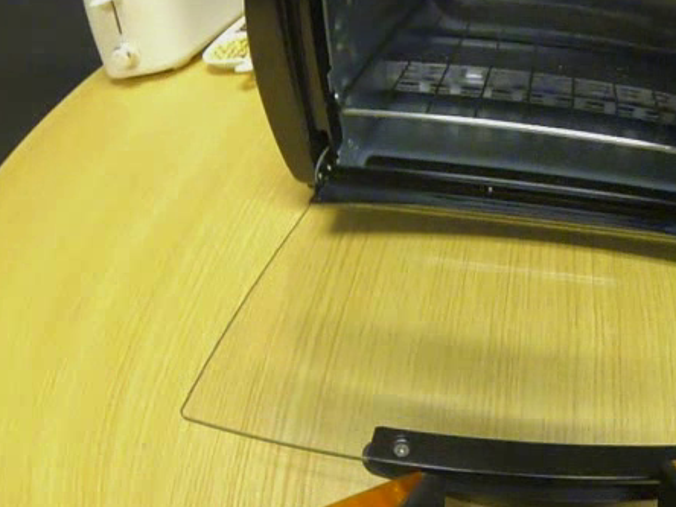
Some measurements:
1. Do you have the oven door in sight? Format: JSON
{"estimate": true}
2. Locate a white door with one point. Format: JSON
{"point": null}
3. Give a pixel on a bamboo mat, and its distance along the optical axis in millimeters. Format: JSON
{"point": null, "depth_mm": null}
